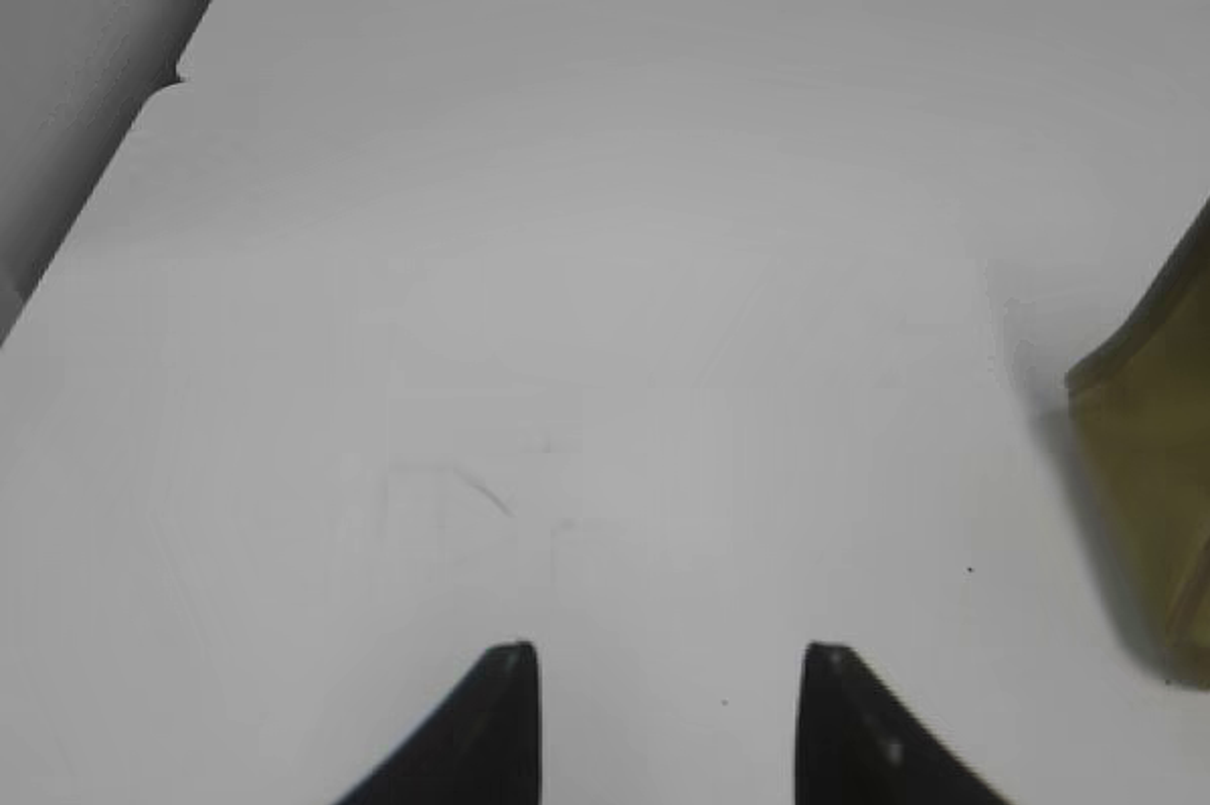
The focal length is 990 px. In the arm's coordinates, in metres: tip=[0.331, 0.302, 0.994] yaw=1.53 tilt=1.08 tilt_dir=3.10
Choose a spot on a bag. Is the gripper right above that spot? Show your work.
Bag: at (1192, 448)
Going straight down, the gripper lands: below the image
Offset right in the image ≈ 0.207 m
Offset up in the image ≈ 0.206 m
Image right, in the arm's axes = (cos(yaw), sin(yaw)) = (cos(1.53), sin(1.53)) = (0.041, 0.999)
Image up, in the arm's axes = (-sin(yaw), cos(yaw)) = (-0.999, 0.041)
Move = offset right · image right + offset up · image up = 0.207 · (0.041, 0.999) + 0.206 · (-0.999, 0.041) = (-0.197, 0.215) m
New position = tip + move = (0.331, 0.302) + (-0.197, 0.215) = (0.134, 0.517) m
Length of the move = √((-0.197)² + 0.215²) = 0.292 m
Lined up (within 0.02 m)? 0.292 ≥ 0.02, so no
